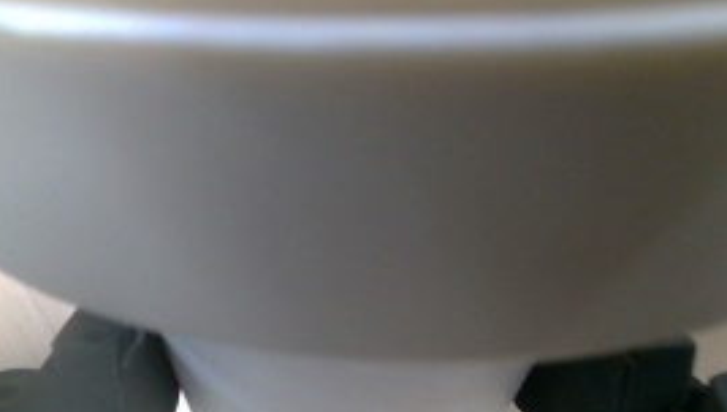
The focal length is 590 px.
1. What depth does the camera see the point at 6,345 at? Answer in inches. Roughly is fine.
9 inches
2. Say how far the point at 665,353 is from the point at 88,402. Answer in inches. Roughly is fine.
3 inches
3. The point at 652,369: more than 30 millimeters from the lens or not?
Yes
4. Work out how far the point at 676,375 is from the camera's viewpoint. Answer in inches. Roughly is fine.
3 inches
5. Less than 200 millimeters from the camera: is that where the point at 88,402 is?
Yes
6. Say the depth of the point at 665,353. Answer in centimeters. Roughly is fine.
7 centimeters
